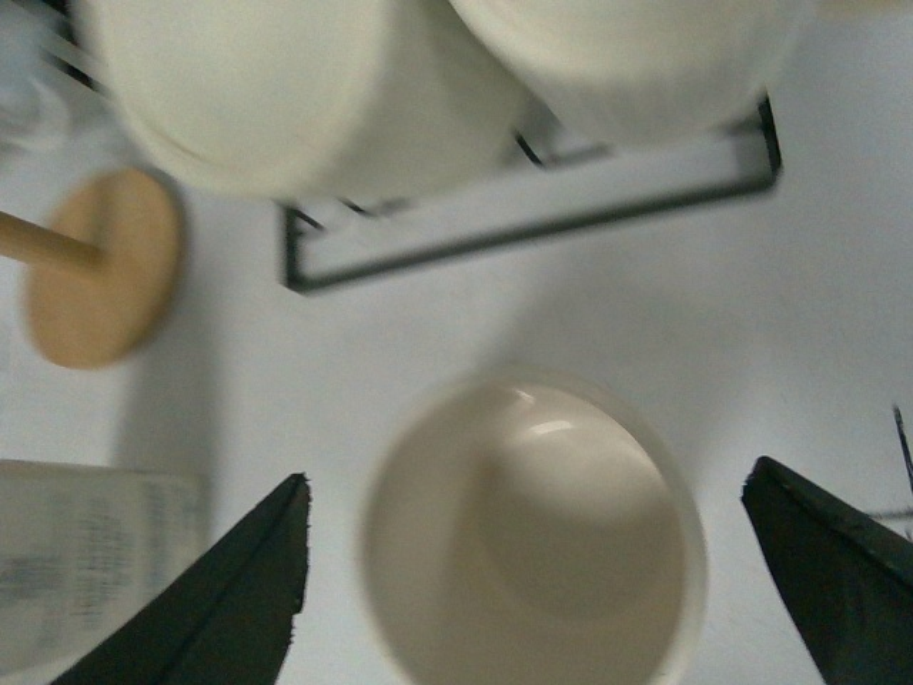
Right now, the cup located at (534, 555) is 12.7 cm from the gripper tips.
